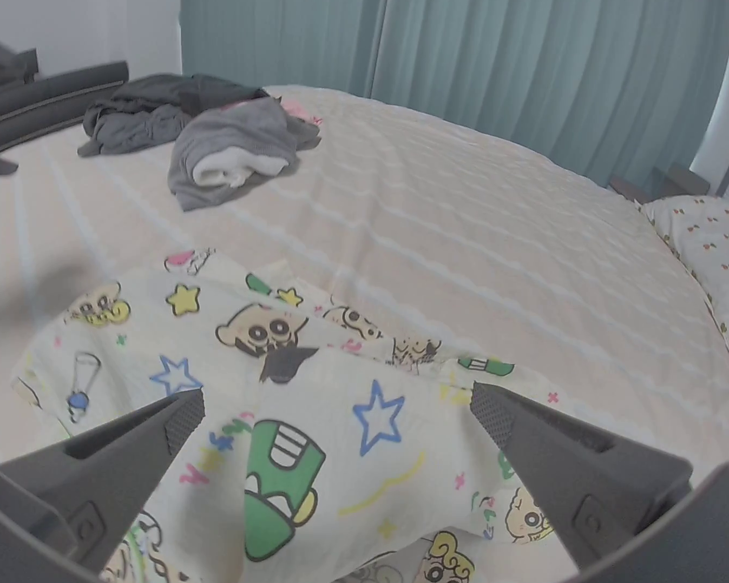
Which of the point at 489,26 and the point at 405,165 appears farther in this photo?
the point at 489,26

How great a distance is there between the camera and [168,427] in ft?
0.212

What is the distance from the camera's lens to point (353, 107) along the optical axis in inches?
33.63

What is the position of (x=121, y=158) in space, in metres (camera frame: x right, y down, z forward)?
(-0.426, -0.224, 0.346)

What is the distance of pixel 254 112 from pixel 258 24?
164.4 cm

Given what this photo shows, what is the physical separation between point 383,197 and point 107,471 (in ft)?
1.286

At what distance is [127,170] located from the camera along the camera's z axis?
0.323m

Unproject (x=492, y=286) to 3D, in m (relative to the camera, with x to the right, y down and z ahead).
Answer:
(0.137, -0.003, 0.290)

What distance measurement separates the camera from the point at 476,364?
0.606 ft

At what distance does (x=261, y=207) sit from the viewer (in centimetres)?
31.2

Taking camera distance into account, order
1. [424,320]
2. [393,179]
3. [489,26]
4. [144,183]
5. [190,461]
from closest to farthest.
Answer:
[190,461]
[424,320]
[144,183]
[393,179]
[489,26]

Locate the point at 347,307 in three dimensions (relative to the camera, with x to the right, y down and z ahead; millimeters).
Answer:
(-13, 12, 216)

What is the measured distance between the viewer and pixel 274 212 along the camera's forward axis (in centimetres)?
31.0

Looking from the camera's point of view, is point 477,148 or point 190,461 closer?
point 190,461

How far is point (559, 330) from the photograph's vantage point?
0.266m

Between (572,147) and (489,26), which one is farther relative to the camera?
(572,147)

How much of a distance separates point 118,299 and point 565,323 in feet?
1.302

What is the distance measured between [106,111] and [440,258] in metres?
0.666

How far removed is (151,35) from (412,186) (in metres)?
2.357

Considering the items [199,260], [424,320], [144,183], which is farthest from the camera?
[144,183]

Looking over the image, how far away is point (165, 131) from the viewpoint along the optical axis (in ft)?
1.355

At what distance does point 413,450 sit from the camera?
0.106 meters

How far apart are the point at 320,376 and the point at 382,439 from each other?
35 millimetres
